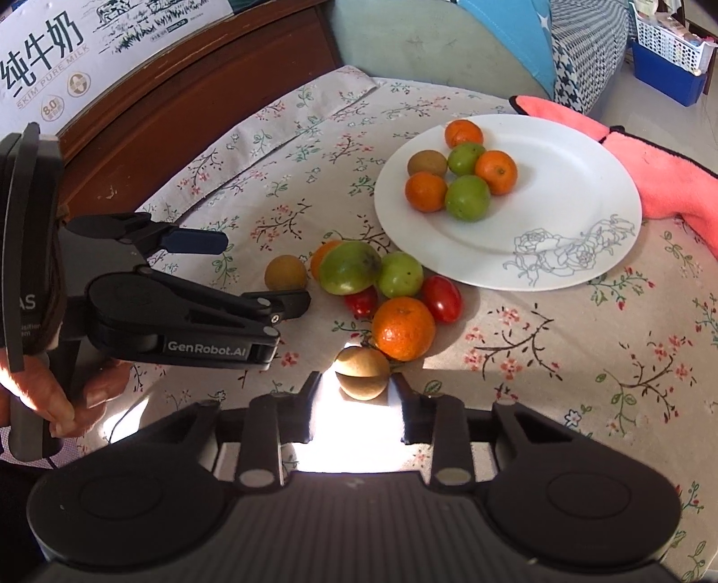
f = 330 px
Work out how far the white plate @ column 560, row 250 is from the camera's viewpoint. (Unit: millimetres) 174 millimeters.
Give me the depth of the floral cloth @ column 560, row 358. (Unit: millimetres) 153 millimeters.
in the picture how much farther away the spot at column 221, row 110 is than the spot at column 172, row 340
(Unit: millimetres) 224 millimeters.
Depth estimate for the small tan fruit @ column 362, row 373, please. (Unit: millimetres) 143 millimeters.
